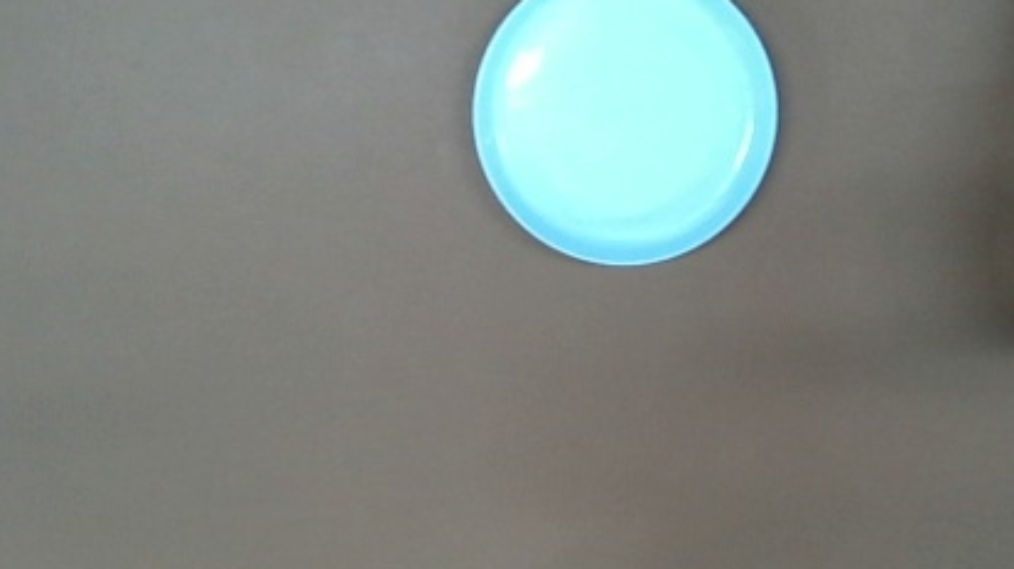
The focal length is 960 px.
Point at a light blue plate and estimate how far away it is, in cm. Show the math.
Position in the image: (624, 114)
Endpoints: (472, 112), (777, 112)
Span in the image = 777 - 472 = 305 px
Real span ≈ 18.7 cm
Depth = focal length × real span / span in the image = 960 × 18.7 / 305 = 58.9 cm
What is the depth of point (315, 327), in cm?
63.6
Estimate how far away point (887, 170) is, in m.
0.604
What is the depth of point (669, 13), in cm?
58.2
